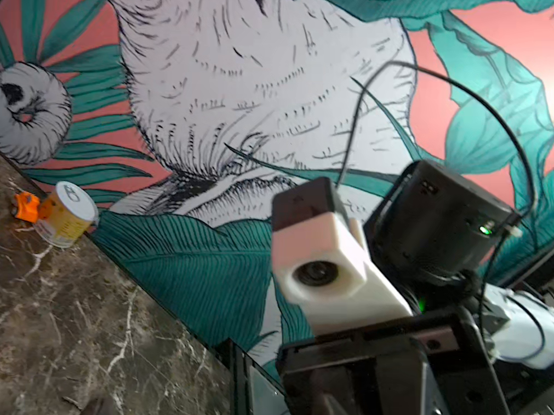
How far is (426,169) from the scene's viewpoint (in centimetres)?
25.4

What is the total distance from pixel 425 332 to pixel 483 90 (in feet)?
2.00

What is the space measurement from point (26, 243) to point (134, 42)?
35.7 cm

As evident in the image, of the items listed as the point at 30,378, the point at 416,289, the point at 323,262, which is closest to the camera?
the point at 323,262

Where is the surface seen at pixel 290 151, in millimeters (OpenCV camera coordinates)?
(18, -95, 683)

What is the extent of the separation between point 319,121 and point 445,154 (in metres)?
0.23

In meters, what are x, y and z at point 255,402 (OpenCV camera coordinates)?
(-0.046, 0.339, 0.691)

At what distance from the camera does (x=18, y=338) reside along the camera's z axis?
360 millimetres

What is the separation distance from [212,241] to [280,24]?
0.38 metres

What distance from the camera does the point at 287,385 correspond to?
8.04 inches

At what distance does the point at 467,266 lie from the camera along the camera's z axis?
24.9cm

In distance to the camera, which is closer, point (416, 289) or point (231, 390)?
point (416, 289)

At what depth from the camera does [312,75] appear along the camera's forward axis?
2.132ft

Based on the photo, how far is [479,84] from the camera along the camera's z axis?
0.69m

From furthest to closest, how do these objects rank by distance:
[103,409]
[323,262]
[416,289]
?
[416,289]
[323,262]
[103,409]

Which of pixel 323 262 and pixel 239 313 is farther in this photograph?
pixel 239 313

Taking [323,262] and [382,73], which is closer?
[323,262]

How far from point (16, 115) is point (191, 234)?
38.3cm

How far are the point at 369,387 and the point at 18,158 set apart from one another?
70.2 cm

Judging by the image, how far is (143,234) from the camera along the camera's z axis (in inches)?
27.21

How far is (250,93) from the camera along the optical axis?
2.117 ft

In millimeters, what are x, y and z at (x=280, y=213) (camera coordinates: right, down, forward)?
(0, 3, 177)

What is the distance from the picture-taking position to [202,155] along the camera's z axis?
665mm
